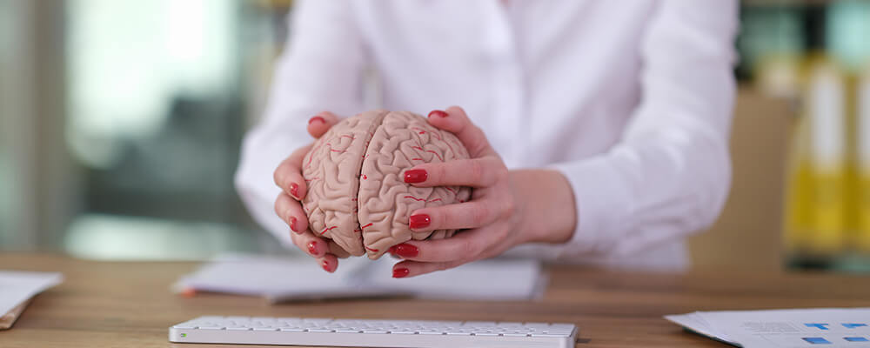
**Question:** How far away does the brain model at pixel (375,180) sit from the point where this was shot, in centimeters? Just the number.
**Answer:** 79.5

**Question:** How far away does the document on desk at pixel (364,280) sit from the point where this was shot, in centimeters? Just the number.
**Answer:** 99.2

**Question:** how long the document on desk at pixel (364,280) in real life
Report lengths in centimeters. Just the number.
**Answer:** 33.3

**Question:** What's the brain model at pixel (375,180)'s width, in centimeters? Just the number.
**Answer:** 12.2

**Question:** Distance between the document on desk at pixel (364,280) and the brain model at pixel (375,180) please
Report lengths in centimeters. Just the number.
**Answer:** 21.9

